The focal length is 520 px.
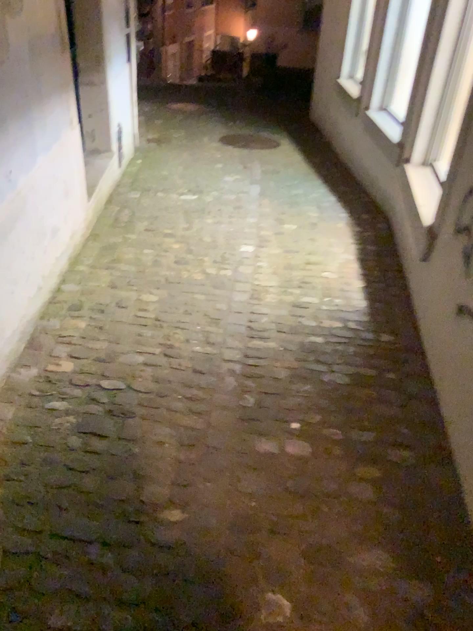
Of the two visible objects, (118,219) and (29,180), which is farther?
(118,219)

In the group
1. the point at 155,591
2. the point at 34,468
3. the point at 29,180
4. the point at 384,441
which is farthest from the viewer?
the point at 29,180

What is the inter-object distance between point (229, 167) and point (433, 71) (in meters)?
1.97

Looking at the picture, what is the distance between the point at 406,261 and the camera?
296 cm

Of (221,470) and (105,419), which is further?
(105,419)

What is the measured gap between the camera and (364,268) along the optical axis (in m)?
2.95

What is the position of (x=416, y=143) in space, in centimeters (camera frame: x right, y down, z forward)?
(119, -109, 344)

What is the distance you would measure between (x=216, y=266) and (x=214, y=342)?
2.56 ft

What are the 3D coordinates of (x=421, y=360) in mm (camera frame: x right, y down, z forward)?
(775, 213, 2176)

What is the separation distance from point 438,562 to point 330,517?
0.29 metres

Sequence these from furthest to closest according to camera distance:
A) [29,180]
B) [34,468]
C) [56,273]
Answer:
1. [56,273]
2. [29,180]
3. [34,468]

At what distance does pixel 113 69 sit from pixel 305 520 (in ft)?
11.9

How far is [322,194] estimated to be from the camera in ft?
13.6

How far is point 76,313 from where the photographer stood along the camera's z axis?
7.73ft

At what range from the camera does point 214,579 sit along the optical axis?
129cm

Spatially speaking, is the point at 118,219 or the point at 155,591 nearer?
the point at 155,591

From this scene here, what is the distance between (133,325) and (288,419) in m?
0.85

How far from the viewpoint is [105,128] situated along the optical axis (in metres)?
3.95

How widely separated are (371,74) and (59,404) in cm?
408

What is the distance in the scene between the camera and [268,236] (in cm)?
333

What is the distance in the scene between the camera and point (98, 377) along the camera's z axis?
1.97 m

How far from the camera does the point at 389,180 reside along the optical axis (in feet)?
12.9

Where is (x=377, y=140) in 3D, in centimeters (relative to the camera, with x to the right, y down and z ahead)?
(118, -140, 434)
